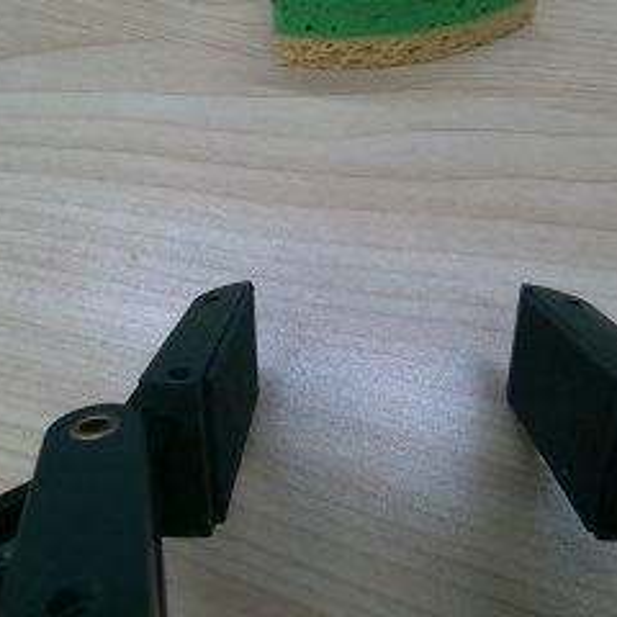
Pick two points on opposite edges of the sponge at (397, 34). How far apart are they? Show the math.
Physical size ≈ 6.7 cm
Opposite edges: (273, 34), (505, 34)
Apparent size = 505 − 273 = 232 px
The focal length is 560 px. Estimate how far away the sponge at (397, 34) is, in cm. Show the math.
Distance = focal length × physical size ÷ apparent size = 560 × 6.7 ÷ 232 = 16.2 cm
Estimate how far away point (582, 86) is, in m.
0.154
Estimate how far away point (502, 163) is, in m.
0.139
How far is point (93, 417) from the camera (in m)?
0.066
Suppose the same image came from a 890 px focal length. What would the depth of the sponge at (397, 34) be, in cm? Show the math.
Distance = focal length × physical size ÷ apparent size = 890 × 6.7 ÷ 232 = 25.7 cm
